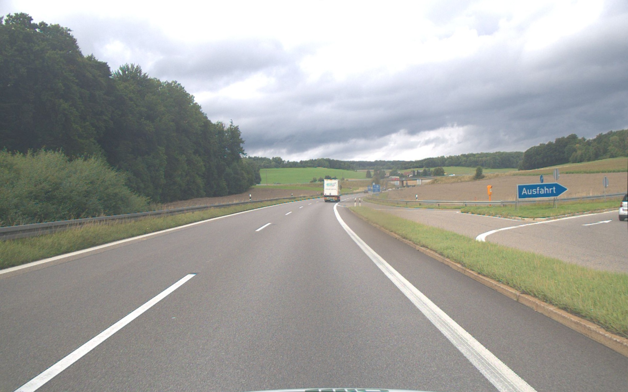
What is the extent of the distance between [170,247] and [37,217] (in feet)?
14.8

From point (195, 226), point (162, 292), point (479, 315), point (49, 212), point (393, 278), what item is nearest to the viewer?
point (479, 315)

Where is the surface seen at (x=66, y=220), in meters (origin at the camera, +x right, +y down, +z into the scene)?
(-8.24, 0.85, 17.22)

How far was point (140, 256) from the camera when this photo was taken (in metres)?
12.9

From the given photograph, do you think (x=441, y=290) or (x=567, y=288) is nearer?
(x=567, y=288)

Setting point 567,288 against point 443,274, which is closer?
point 567,288

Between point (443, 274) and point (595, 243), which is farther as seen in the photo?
point (595, 243)

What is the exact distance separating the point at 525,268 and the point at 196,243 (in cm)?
1027

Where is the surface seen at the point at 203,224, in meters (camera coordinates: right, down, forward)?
(-5.77, 1.51, 26.33)

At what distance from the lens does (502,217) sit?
32.8 metres

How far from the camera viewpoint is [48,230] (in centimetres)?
1418

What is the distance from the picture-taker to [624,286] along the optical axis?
279 inches

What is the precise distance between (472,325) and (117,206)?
17.1 m

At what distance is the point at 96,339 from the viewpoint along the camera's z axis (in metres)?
5.56

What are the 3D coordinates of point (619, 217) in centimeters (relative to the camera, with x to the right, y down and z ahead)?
(1644, 126, 2892)

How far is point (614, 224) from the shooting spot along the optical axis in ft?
85.0

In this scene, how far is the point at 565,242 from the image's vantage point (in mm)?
16762

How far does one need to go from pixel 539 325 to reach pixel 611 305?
85cm

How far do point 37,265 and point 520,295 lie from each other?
9818 mm

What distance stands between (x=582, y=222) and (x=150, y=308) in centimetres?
2602

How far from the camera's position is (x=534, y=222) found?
2718 cm

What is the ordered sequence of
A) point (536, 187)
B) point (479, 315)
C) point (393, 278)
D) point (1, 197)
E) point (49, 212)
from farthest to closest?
point (536, 187)
point (49, 212)
point (1, 197)
point (393, 278)
point (479, 315)

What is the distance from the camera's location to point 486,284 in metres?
9.22
